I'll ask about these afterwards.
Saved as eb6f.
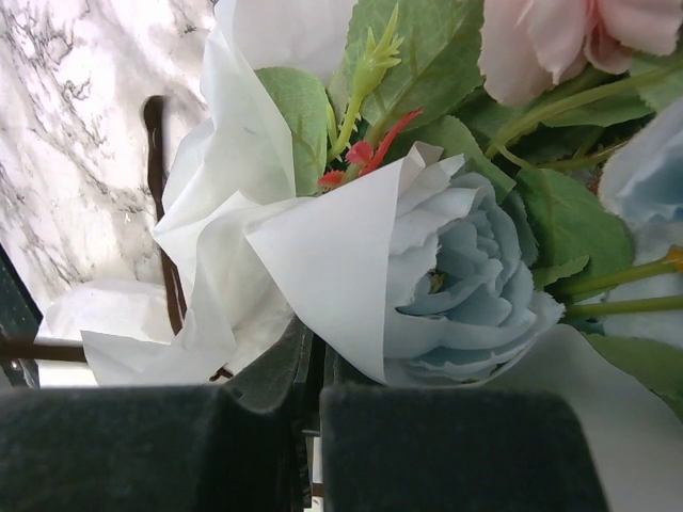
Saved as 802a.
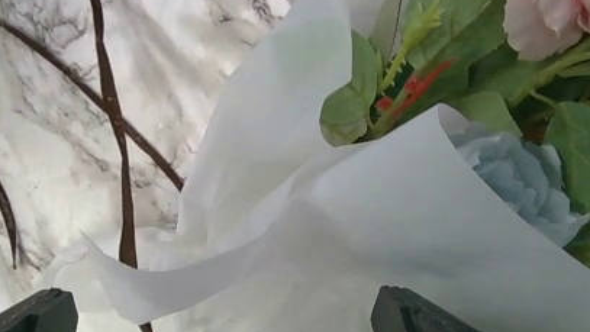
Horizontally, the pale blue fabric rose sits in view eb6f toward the right.
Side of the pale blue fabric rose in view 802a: right.
